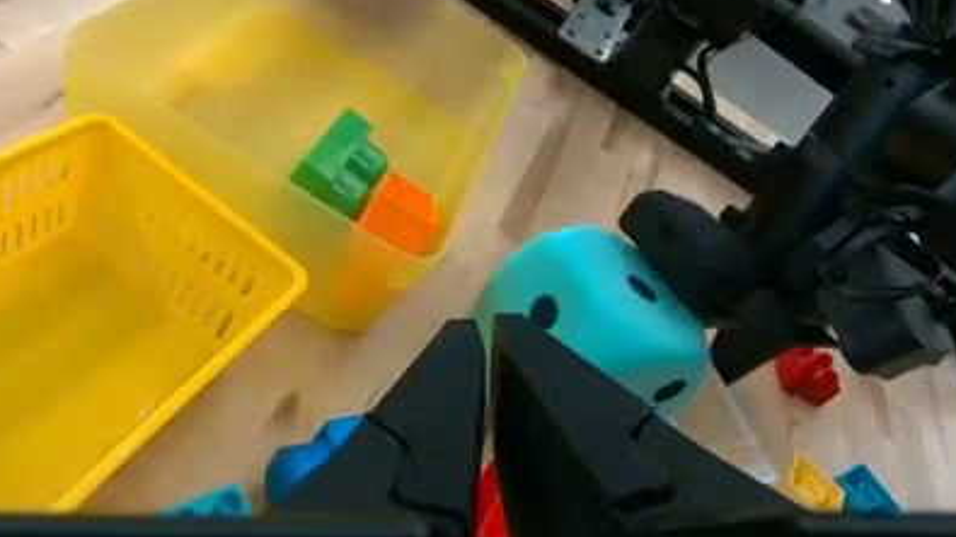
**How far back from the lens is the yellow basket located at (15, 310)? Answer in a sentence.**
The distance from the camera to the yellow basket located at (15, 310) comes out to 30.5 cm.

**How much lateral travel brings the tool tip in line with the yellow basket located at (15, 310)? Answer in a sentence.**
The left/right gap between the gripper fingers and the yellow basket located at (15, 310) measures 16.6 cm left.

**Does the ray from the fingers go within 3 cm of the orange brick located at (398, 216)? Answer yes or no.**
No.

